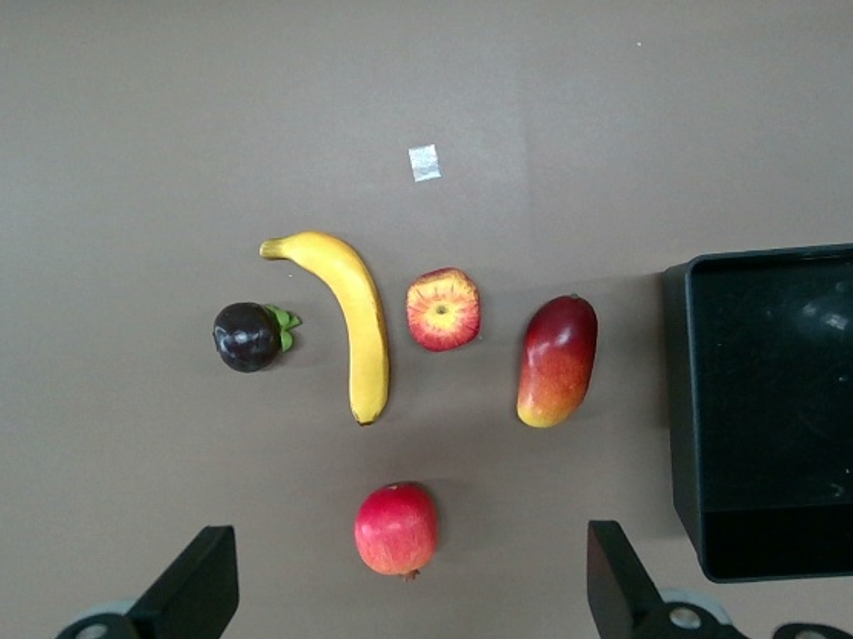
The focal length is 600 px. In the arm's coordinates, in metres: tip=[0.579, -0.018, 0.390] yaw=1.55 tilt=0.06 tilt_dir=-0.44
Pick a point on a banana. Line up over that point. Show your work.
Banana: pixel (317, 252)
Spot straight below the gripper: (451, 329)
Gap right in the picture ≈ -0.117 m
Gap up in the picture ≈ 0.064 m
Picture right, in the arm's axes = (cos(yaw), sin(yaw)) = (cos(1.55), sin(1.55)) = (0.021, 1.000)
Picture up, in the arm's axes = (-sin(yaw), cos(yaw)) = (-1.000, 0.021)
Move = gap right × picture right + gap up × picture up = -0.117 × (0.021, 1.000) + 0.064 × (-1.000, 0.021) = (-0.066, -0.116) m
New position = tip + move = (0.579, -0.018) + (-0.066, -0.116) = (0.513, -0.134) m
Distance to move = √((-0.066)² + (-0.116)²) = 0.133 m
Lined up already (within 0.02 m)? 0.133 ≥ 0.02, so no
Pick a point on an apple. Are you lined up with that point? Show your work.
Apple: pixel (443, 297)
Spot straight below the gripper: (451, 329)
Gap right in the picture ≈ -0.007 m
Gap up in the picture ≈ 0.026 m
Picture right, in the arm's axes = (cos(yaw), sin(yaw)) = (cos(1.55), sin(1.55)) = (0.021, 1.000)
Picture up, in the arm's axes = (-sin(yaw), cos(yaw)) = (-1.000, 0.021)
Move = gap right × picture right + gap up × picture up = -0.007 × (0.021, 1.000) + 0.026 × (-1.000, 0.021) = (-0.026, -0.006) m
New position = tip + move = (0.579, -0.018) + (-0.026, -0.006) = (0.553, -0.024) m
Distance to move = √((-0.026)² + (-0.006)²) = 0.027 m
Lined up (within 0.02 m)? 0.027 ≥ 0.02, so no
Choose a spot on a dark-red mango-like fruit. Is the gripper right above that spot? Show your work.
Dark-red mango-like fruit: pixel (563, 329)
Spot straight below the gripper: (451, 329)
Gap right in the picture ≈ 0.094 m
Gap up in the picture ≈ -0.003 m
Picture right, in the arm's axes = (cos(yaw), sin(yaw)) = (cos(1.55), sin(1.55)) = (0.021, 1.000)
Picture up, in the arm's axes = (-sin(yaw), cos(yaw)) = (-1.000, 0.021)
Move = gap right × picture right + gap up × picture up = 0.094 × (0.021, 1.000) + (-0.003) × (-1.000, 0.021) = (0.005, 0.094) m
New position = tip + move = (0.579, -0.018) + (0.005, 0.094) = (0.584, 0.076) m
Distance to move = √(0.005² + 0.094²) = 0.094 m
Lined up (within 0.02 m)? 0.094 ≥ 0.02, so no
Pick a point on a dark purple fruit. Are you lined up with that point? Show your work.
Dark purple fruit: pixel (252, 335)
Spot straight below the gripper: (451, 329)
Gap right in the picture ≈ -0.172 m
Gap up in the picture ≈ -0.006 m
Picture right, in the arm's axes = (cos(yaw), sin(yaw)) = (cos(1.55), sin(1.55)) = (0.021, 1.000)
Picture up, in the arm's axes = (-sin(yaw), cos(yaw)) = (-1.000, 0.021)
Move = gap right × picture right + gap up × picture up = -0.172 × (0.021, 1.000) + (-0.006) × (-1.000, 0.021) = (0.002, -0.172) m
New position = tip + move = (0.579, -0.018) + (0.002, -0.172) = (0.581, -0.190) m
Distance to move = √(0.002² + (-0.172)²) = 0.172 m
Lined up (within 0.02 m)? 0.172 ≥ 0.02, so no
